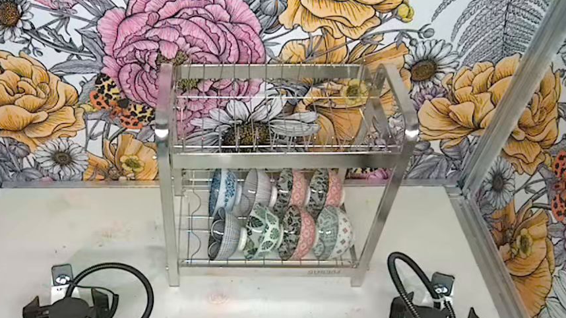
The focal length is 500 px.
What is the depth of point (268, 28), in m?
0.967
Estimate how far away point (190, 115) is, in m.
1.117
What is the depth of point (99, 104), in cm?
108.6
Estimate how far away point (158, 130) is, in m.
0.756
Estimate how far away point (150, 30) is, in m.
0.967
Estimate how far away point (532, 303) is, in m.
1.059
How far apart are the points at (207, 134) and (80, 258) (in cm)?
39.8
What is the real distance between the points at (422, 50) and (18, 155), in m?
0.925
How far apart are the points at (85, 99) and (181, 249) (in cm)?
38.5
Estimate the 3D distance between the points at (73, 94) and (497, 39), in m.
0.868
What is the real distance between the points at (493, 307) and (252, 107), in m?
0.653
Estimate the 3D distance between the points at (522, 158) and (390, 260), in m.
0.616
